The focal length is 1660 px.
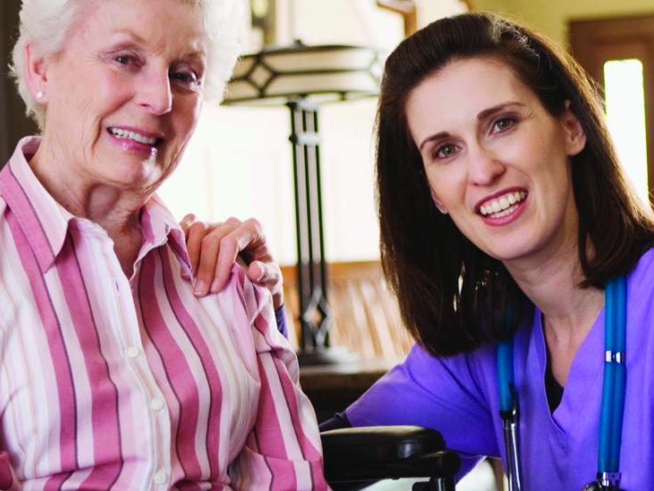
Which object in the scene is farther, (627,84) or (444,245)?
(627,84)

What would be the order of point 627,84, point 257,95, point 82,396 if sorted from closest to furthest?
point 82,396 → point 257,95 → point 627,84

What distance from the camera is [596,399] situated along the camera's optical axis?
1560mm

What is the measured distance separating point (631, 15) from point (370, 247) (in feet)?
10.5

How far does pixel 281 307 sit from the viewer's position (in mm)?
1944

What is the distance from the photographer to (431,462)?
66.8 inches

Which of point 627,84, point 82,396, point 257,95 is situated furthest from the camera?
point 627,84

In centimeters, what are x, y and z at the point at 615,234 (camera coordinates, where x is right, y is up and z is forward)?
(28, 1, 158)

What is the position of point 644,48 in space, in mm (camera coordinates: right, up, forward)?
(1803, 1118, 9371)

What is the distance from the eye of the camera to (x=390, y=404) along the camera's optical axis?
183cm

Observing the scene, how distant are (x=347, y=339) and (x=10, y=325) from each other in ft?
16.5

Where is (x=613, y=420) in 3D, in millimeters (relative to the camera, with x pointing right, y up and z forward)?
(264, -162, 1519)

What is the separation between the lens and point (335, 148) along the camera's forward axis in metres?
6.69

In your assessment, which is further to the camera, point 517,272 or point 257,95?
point 257,95

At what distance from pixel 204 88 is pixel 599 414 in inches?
22.7

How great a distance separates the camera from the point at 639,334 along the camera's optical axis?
1.53 metres

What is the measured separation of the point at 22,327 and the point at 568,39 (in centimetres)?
837

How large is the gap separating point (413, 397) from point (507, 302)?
0.18 m

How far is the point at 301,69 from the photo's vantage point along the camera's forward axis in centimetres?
419

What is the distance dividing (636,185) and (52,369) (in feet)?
1.95

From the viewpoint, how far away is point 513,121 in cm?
161

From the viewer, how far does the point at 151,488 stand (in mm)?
1566

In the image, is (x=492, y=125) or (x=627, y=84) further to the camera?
(x=627, y=84)
